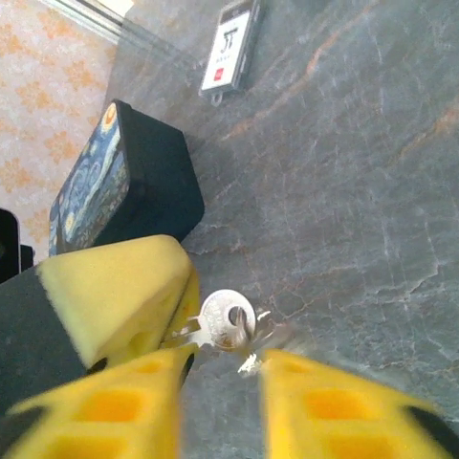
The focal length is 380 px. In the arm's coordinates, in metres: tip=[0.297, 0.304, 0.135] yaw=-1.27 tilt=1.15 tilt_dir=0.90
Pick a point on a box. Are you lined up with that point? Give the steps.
Box: pixel (119, 183)
Going straight down, the gripper lands at: (434, 373)
Error right in the picture: about -0.172 m
Error up in the picture: about 0.141 m
Picture right, in the arm's axes = (cos(yaw), sin(yaw)) = (cos(-1.27), sin(-1.27)) = (0.296, -0.955)
Picture up, in the arm's axes = (-sin(yaw), cos(yaw)) = (0.955, 0.296)
Move = error right * picture right + error up * picture up = -0.172 * (0.296, -0.955) + 0.141 * (0.955, 0.296) = (0.084, 0.206) m
New position = tip + move = (0.297, 0.304) + (0.084, 0.206) = (0.381, 0.510) m
Distance to move = sqrt(0.084^2 + 0.206^2) = 0.222 m
Lined up (within 0.02 m)? 0.222 >= 0.02, so no
